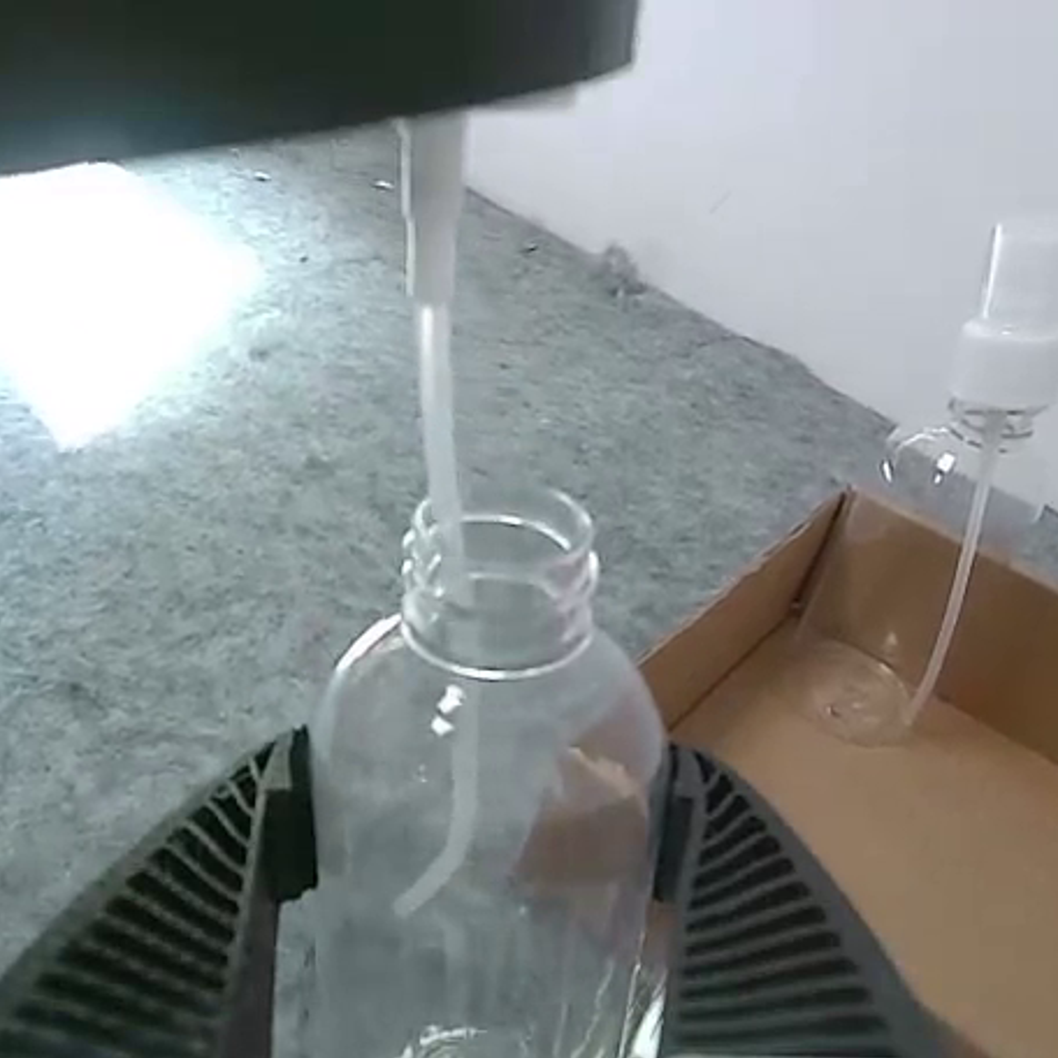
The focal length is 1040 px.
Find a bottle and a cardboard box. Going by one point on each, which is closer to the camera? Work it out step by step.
Bottle: at (488, 748), depth ≈ 11.2 cm
Cardboard box: at (1012, 848), depth ≈ 30.1 cm
Compare the depths: 11.2 < 30.1
Closer to the camera: bottle
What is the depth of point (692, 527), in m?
0.41
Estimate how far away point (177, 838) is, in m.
0.11
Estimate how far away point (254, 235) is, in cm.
53.5
